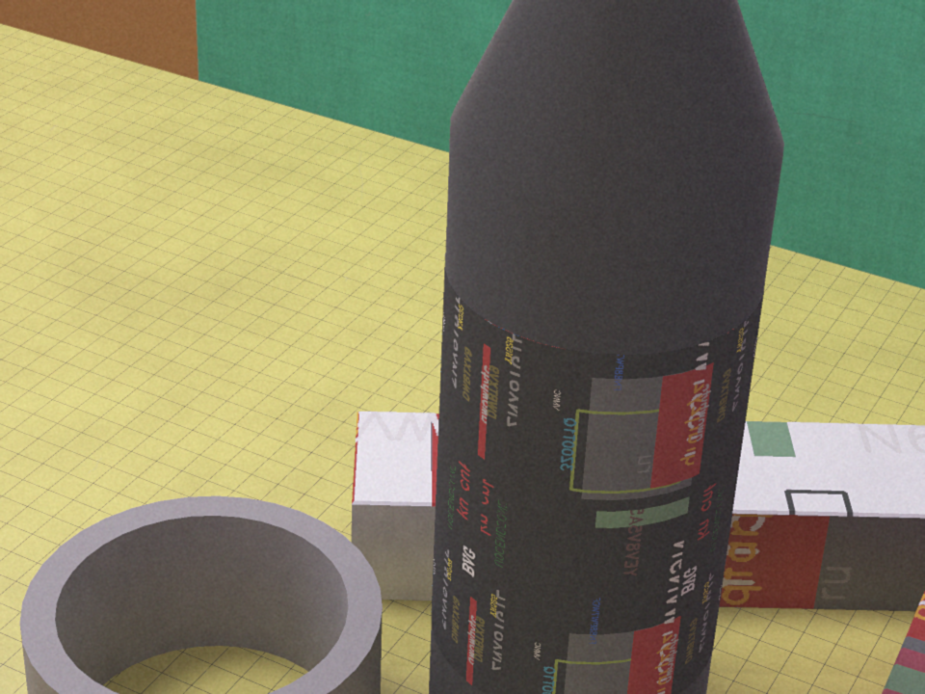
(1) Depth reading at pixel (215,487)? Answer in millimeters. Answer in JSON.
Solution: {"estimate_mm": 635}
(2) What distance separates pixel (696,12) from the camera? Answer in millimeters. Answer in JSON.
Solution: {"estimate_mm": 412}
(3) does pixel (113,328) exceed 1400 mm in distance from the camera
Answer in JSON.
Solution: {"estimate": false}
(4) Given pixel (784,119) and pixel (531,621), return the one closer to the camera. Answer in JSON.
Solution: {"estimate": "pixel (531,621)"}
(5) Assess if pixel (492,491) is at a larger distance from the camera than pixel (289,656). Answer in JSON.
Solution: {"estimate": false}
